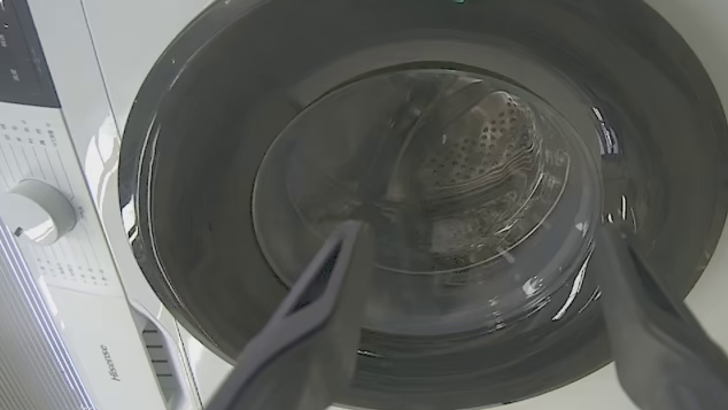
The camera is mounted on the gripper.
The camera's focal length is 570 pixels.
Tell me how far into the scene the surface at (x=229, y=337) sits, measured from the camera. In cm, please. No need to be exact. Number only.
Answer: 52
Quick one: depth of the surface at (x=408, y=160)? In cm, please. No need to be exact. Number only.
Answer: 49
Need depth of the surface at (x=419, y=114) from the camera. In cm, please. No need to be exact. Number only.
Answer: 46
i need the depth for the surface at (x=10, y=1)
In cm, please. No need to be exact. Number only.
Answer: 40
